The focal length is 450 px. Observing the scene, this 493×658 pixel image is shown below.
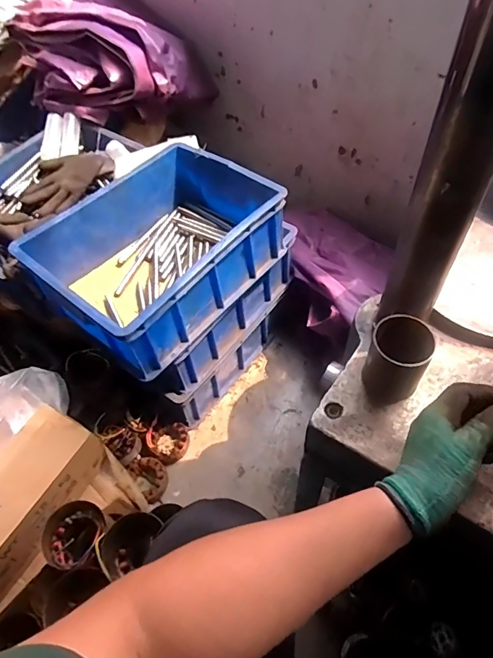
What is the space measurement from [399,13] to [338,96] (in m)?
0.206

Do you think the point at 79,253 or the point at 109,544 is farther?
the point at 79,253

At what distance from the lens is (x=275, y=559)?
0.354m

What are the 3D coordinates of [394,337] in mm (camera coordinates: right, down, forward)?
(168, 10, 500)

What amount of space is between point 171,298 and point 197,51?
0.796 m

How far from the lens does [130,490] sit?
2.793 feet

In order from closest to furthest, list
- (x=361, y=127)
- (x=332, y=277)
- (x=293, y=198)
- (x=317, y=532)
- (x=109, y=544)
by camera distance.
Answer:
(x=317, y=532) → (x=109, y=544) → (x=332, y=277) → (x=361, y=127) → (x=293, y=198)

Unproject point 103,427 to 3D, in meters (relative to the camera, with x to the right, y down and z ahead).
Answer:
(-0.292, 0.205, 0.944)

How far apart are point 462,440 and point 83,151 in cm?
97.9

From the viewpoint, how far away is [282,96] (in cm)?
112.4

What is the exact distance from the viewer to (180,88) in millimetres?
1051

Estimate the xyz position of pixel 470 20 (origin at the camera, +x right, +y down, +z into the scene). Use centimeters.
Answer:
(15.9, -21.8, 31.4)

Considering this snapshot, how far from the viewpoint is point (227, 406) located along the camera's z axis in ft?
3.379

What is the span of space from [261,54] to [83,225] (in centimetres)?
61.5

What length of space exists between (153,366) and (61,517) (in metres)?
0.259

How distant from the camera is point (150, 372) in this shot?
748 mm

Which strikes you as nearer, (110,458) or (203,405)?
(110,458)

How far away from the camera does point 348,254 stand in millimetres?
1065

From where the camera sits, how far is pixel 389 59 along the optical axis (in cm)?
93.2

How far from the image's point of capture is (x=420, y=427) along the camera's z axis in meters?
0.414

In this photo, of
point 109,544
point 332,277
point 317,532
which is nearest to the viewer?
point 317,532

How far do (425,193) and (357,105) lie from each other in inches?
28.56

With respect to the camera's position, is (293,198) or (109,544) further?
(293,198)
